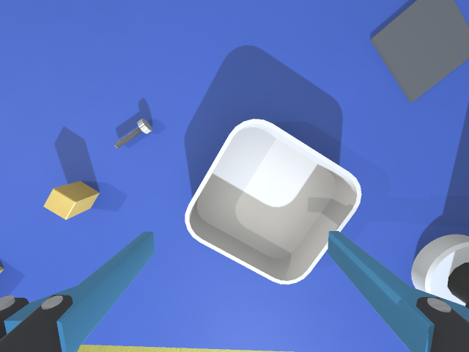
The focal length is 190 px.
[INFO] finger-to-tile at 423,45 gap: 25.7 cm
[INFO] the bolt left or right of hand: Left
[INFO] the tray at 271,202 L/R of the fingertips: Right
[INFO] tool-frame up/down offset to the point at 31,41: Up: 15.6 cm
